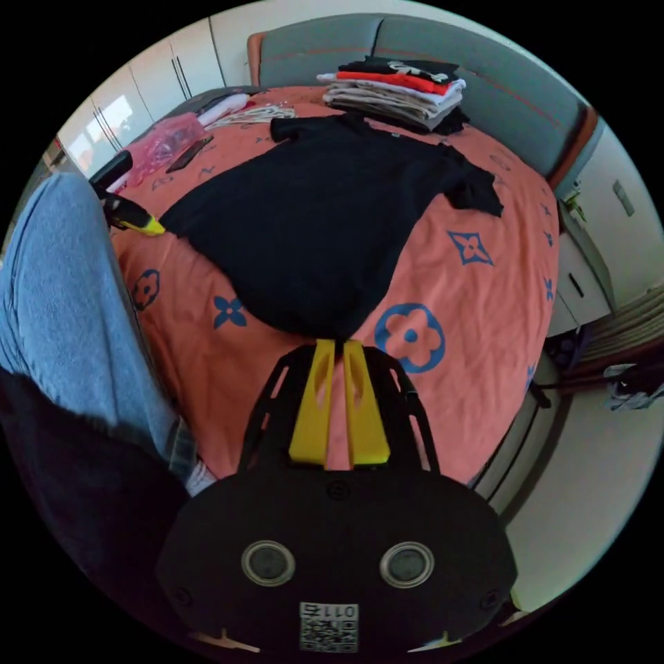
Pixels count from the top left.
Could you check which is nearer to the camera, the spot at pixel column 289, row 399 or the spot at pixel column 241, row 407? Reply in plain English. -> Of the spot at pixel column 289, row 399 and the spot at pixel column 241, row 407, the camera is closer to the spot at pixel column 289, row 399.
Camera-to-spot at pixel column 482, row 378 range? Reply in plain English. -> The estimated depth of the spot at pixel column 482, row 378 from the camera is 17.1 centimeters.
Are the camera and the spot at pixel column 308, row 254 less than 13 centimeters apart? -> no
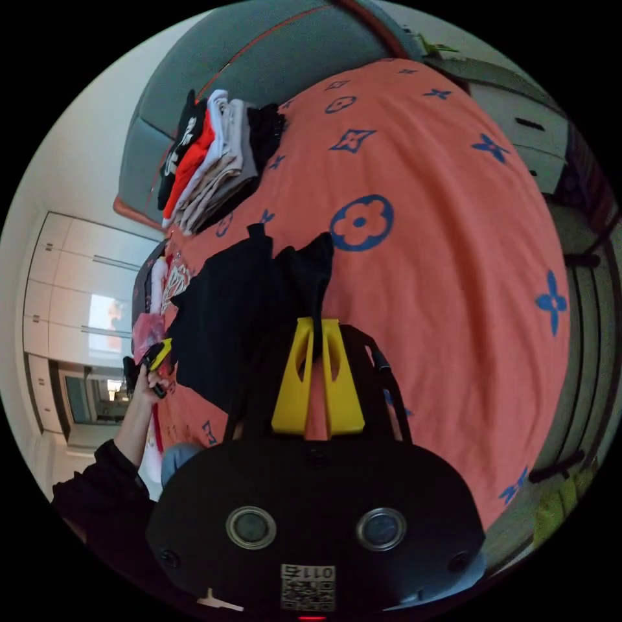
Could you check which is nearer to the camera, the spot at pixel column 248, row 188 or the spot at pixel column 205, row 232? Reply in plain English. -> Of the spot at pixel column 248, row 188 and the spot at pixel column 205, row 232, the camera is closer to the spot at pixel column 248, row 188.
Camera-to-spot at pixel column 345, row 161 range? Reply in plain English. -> The estimated depth of the spot at pixel column 345, row 161 from the camera is 19.6 centimeters.
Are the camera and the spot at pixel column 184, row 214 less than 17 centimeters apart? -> no
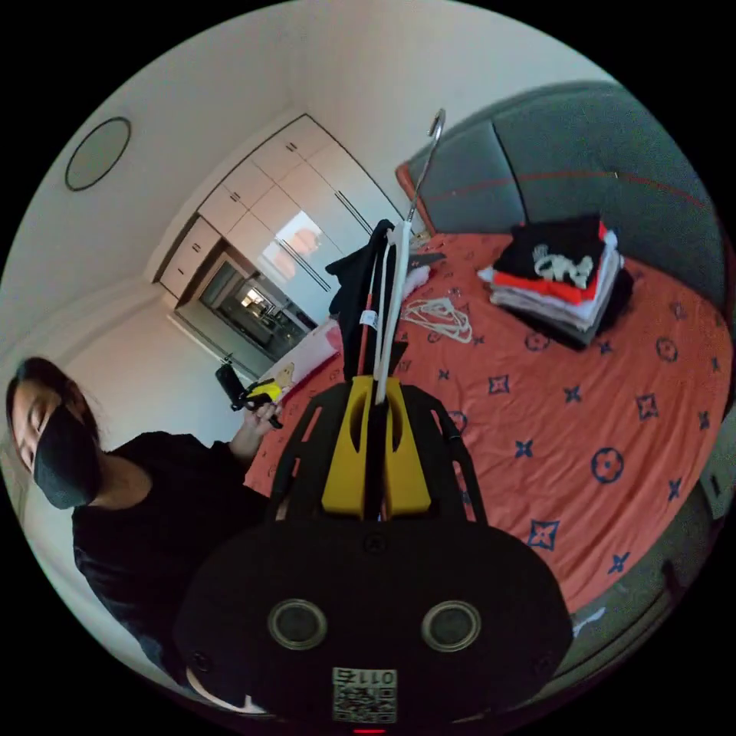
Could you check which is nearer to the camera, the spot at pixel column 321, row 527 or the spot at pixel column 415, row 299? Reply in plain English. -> Of the spot at pixel column 321, row 527 and the spot at pixel column 415, row 299, the camera is closer to the spot at pixel column 321, row 527.
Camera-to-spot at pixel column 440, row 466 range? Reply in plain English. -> The estimated depth of the spot at pixel column 440, row 466 from the camera is 6.9 centimeters.
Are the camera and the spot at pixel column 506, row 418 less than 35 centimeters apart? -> no
